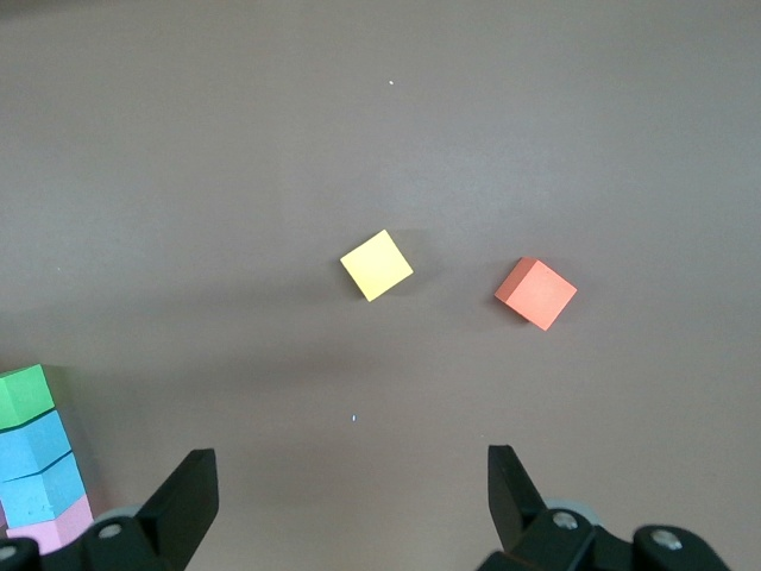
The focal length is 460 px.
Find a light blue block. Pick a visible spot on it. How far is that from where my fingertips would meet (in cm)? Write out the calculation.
Where the fingertips would meet: at (353, 455), depth ≈ 16.4 cm
Light blue block: at (30, 446), depth ≈ 55.8 cm
Forward = object depth - fingertip depth = 55.8 - 16.4 = 39.4 cm
Right of the fingertips ≈ -42.2 cm
Down from the fingertips ≈ 13.5 cm
Distance = sqrt(forward^2 + right^2 + down^2) = sqrt(39.4^2 + (-42.2)^2 + 13.5^2) = 59.3 cm
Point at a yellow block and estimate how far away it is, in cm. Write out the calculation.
Position in the image: (376, 264)
Edge pixels: (355, 280), (398, 251)
Apparent size = sqrt((398 - 355)^2 + (280 - 251)^2) = 52 px
Actual size ≈ 6.0 cm
Distance from the camera = focal length * actual size / apparent size = 460 * 6.0 / 52 = 53.1 cm
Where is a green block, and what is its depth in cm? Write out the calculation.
Position in the image: (25, 393)
Edge pixels: (15, 371), (28, 420)
Apparent size = sqrt((28 - 15)^2 + (420 - 371)^2) = 51 px
Actual size ≈ 6.2 cm
Distance from the camera = focal length * actual size / apparent size = 460 * 6.2 / 51 = 55.9 cm
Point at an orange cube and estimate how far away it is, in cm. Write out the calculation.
Position in the image: (532, 290)
Edge pixels: (510, 272), (560, 310)
Apparent size = sqrt((560 - 510)^2 + (310 - 272)^2) = 63 px
Actual size ≈ 7.5 cm
Distance from the camera = focal length * actual size / apparent size = 460 * 7.5 / 63 = 54.8 cm
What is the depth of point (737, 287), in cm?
58.6
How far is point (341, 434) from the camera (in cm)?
61.6
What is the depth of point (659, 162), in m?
0.568
